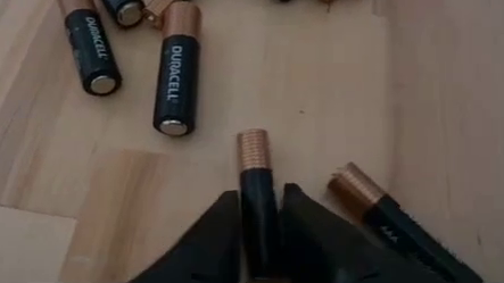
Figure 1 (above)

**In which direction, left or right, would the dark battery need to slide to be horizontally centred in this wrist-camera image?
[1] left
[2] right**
2

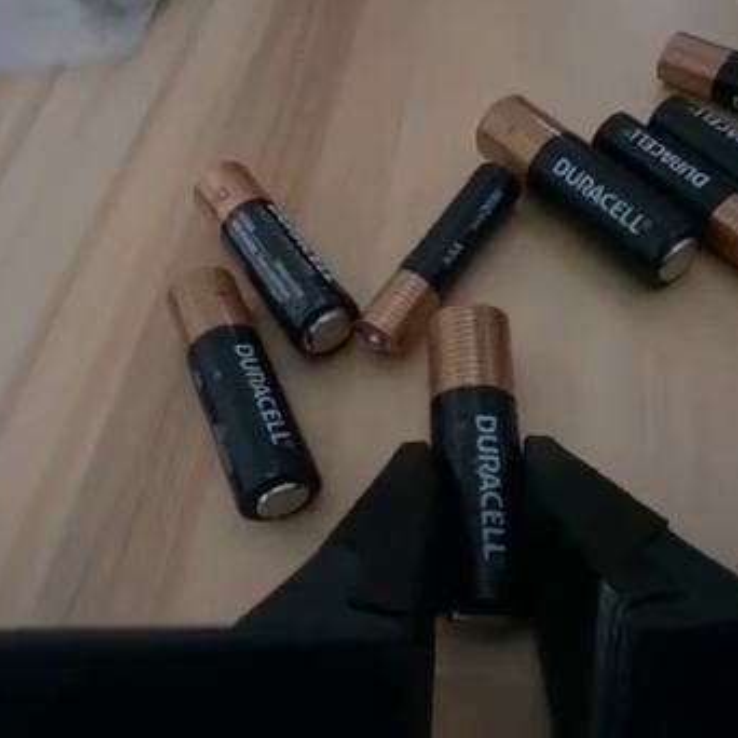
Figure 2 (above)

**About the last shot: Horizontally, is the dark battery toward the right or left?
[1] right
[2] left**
1

